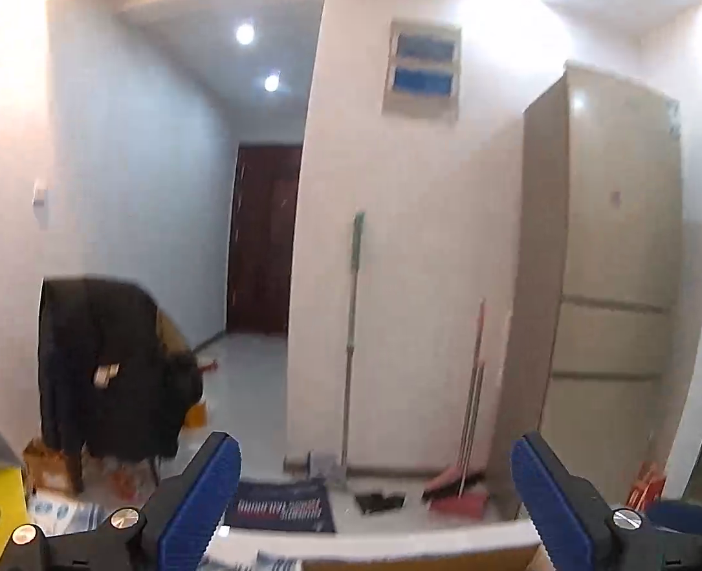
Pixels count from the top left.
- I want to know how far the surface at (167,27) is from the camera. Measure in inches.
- ~78.5 in
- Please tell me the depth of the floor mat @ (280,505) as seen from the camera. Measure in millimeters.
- ~1403 mm
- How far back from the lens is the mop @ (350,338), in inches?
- ~63.6 in
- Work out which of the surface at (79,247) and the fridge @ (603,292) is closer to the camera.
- the fridge @ (603,292)
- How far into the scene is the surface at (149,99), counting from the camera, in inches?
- ~89.2 in
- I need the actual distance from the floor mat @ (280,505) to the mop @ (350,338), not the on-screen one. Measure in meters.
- ~0.751 m
